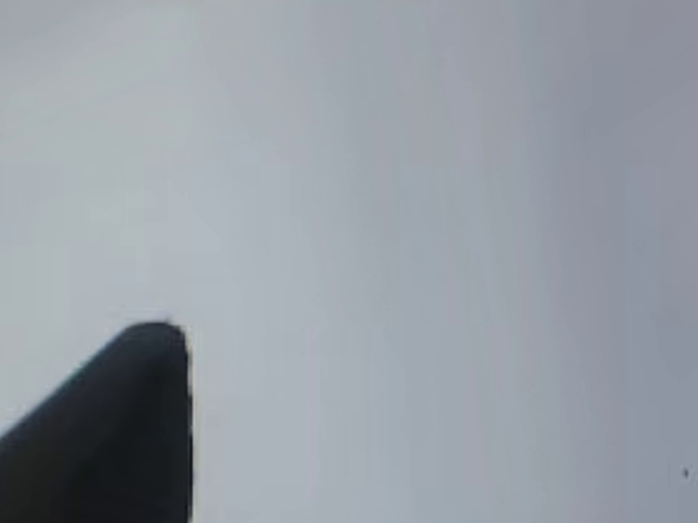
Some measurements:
Query: Which of the spot at pixel column 51, row 426 and the spot at pixel column 694, row 379 is the camera farther from?
Result: The spot at pixel column 694, row 379
Query: Judging from the image, how far is the spot at pixel column 696, row 269 from the spot at pixel column 694, row 379?
Result: Approx. 25 millimetres
Query: What depth does the camera see the spot at pixel column 696, row 269 at?
Result: Approx. 266 millimetres
